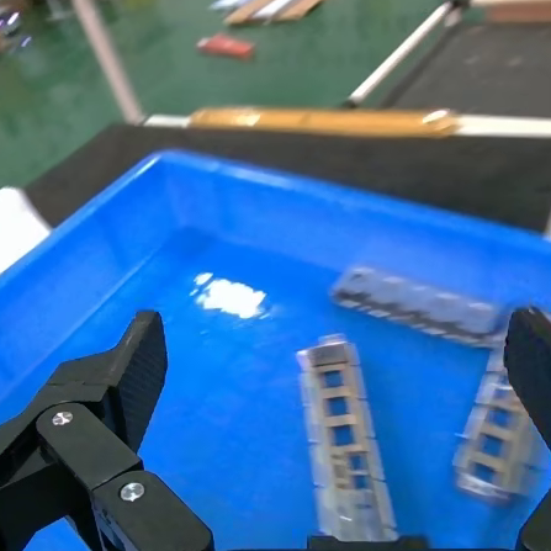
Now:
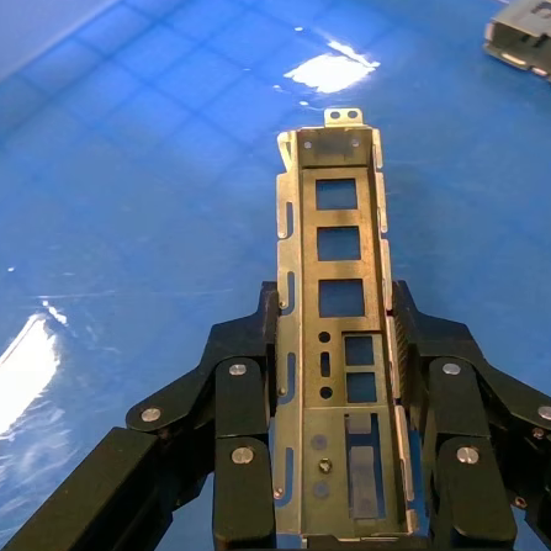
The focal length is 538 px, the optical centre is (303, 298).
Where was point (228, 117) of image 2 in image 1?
[204, 348]
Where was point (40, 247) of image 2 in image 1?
hidden
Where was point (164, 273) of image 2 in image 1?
[186, 445]
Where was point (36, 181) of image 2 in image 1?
hidden
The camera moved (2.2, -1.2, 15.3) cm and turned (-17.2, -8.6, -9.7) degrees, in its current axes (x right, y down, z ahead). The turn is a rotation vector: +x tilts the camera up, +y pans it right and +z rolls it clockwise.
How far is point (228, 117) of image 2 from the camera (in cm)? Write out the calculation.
Match in image 1: (204, 348)
Lens distortion: small
With the camera's turn undone = (204, 348) rotated by (17.2, 8.6, 9.7) degrees = (292, 175)
Disparity in x = 292 - 228 = 64 px
Pixels from centre = 292 - 303 = -11 px
Depth = (focal length * move right - pixels from centre * move ahead) / disparity = (538 * 2.2 - (-11) * 15.3) / 64 = (1183.6 - (-168.3)) / 64 = 1351.9 / 64 = 21.1 cm
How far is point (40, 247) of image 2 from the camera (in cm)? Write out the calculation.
Match in image 1: hidden, so can't triangulate
Estimated depth ≈ 19.3 cm
